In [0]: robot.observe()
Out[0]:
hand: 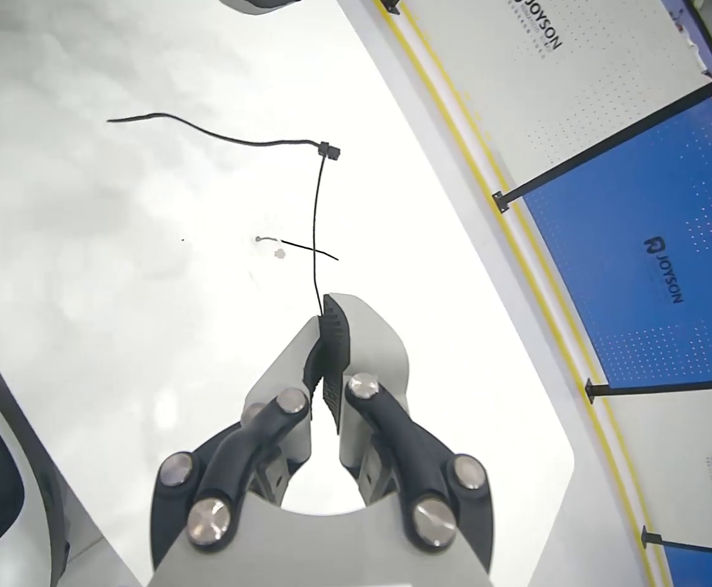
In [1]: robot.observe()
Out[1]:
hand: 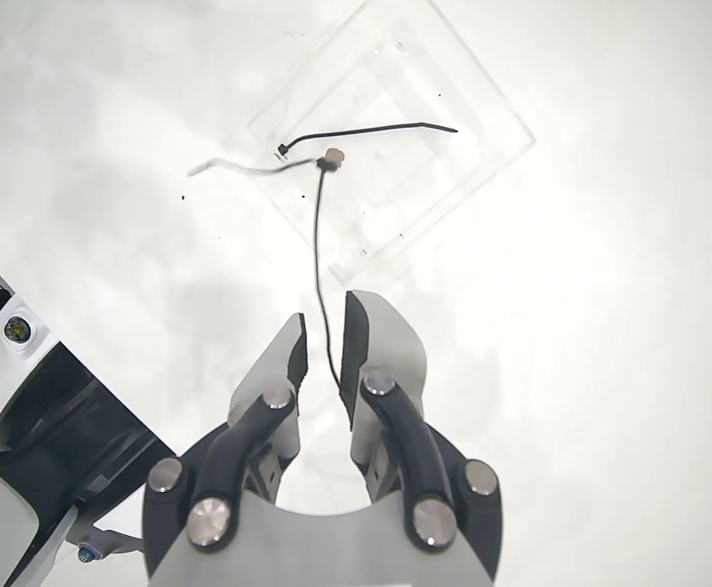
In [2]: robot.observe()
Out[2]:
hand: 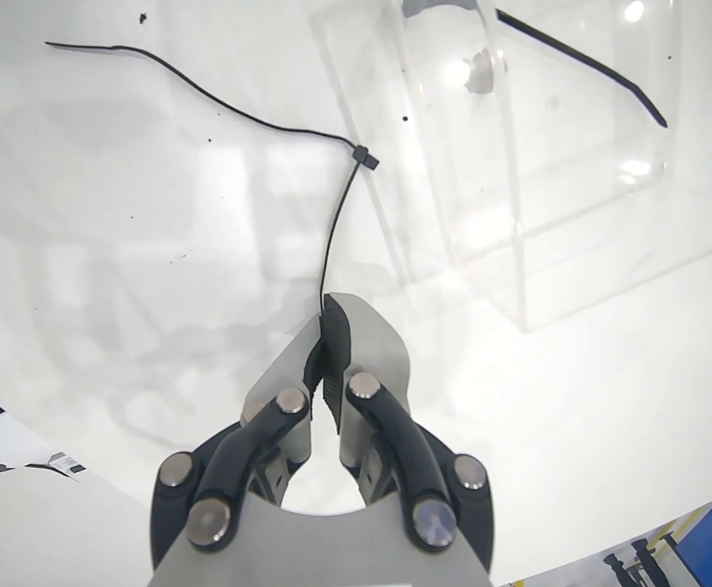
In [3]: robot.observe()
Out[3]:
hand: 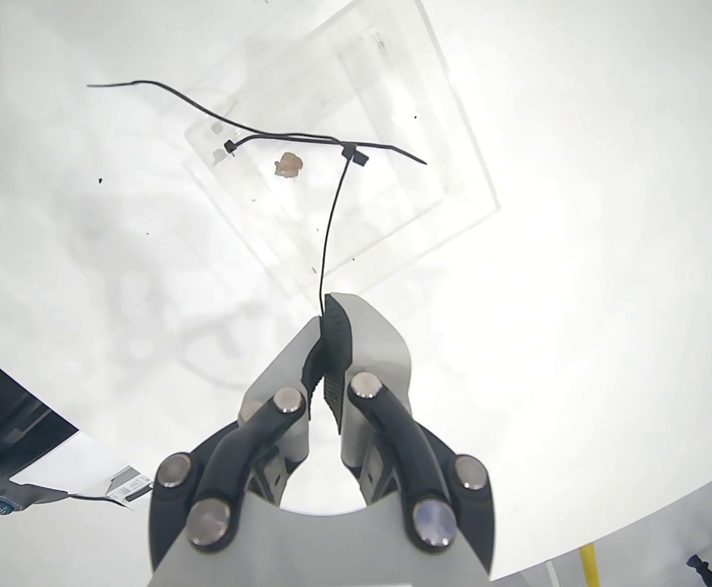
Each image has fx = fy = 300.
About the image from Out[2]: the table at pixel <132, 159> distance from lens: 8.6cm
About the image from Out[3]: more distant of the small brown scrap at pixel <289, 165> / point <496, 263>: Point <496, 263>
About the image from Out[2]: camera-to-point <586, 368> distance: 17.6cm
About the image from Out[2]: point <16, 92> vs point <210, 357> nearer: Point <16, 92>
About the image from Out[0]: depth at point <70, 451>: 18.2cm
